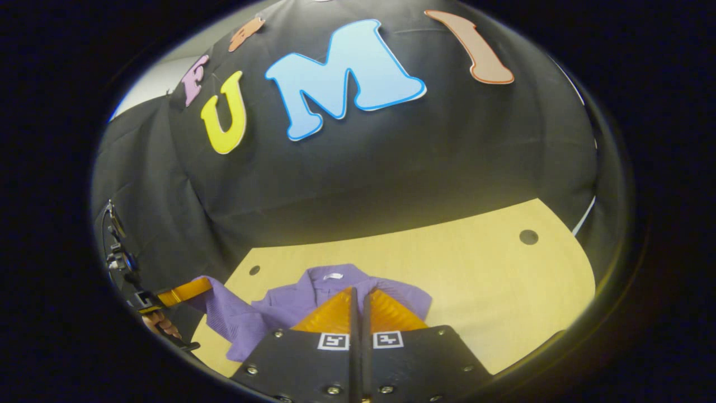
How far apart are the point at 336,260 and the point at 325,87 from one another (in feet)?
1.611

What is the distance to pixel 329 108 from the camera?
1.108 feet

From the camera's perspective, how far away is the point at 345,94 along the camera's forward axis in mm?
309

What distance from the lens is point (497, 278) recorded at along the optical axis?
23.9cm

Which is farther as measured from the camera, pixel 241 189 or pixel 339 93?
pixel 241 189

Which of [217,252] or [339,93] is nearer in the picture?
[339,93]

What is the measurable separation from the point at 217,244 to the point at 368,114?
103.8 cm

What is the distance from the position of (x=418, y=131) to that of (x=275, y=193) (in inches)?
17.63

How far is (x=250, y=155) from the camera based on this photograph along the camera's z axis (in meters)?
0.471

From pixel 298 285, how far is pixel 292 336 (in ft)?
1.281

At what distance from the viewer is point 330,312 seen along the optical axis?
96 millimetres

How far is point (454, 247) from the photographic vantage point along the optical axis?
0.359 meters

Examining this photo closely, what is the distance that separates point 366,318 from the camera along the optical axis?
0.089 metres

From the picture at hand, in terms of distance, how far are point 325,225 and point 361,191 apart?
0.179m

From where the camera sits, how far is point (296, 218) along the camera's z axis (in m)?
0.550

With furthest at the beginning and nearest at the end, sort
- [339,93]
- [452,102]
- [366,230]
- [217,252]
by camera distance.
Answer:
[217,252], [366,230], [339,93], [452,102]

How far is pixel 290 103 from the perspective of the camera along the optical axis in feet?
1.163

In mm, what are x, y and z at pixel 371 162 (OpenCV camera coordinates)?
(28, -113, 390)

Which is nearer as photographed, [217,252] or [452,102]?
[452,102]

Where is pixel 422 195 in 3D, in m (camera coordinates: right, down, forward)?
(0.151, -0.029, 0.411)

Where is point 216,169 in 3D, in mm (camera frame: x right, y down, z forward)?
(-561, -163, 530)

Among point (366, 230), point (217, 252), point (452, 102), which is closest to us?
point (452, 102)

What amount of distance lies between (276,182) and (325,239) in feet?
0.846
